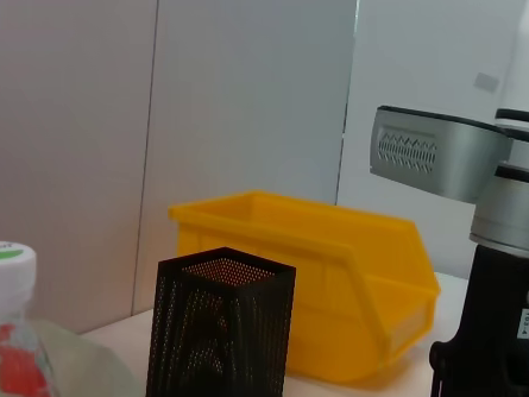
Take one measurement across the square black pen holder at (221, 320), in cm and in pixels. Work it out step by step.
True span ~ 9.5 cm
Opposite edges: (152, 331), (286, 345)
Span in pixels = sqrt((286 - 152)**2 + (345 - 331)**2) = 135 px
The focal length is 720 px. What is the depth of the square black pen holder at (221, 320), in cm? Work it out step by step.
Distance from the camera = focal length * true span / span in pixels = 720 * 9.5 / 135 = 50.7 cm
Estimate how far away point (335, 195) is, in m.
1.069
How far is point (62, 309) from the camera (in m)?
0.625
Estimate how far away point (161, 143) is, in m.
0.704
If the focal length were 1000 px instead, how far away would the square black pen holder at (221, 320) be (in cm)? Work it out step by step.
Distance from the camera = focal length * true span / span in pixels = 1000 * 9.5 / 135 = 70.4 cm
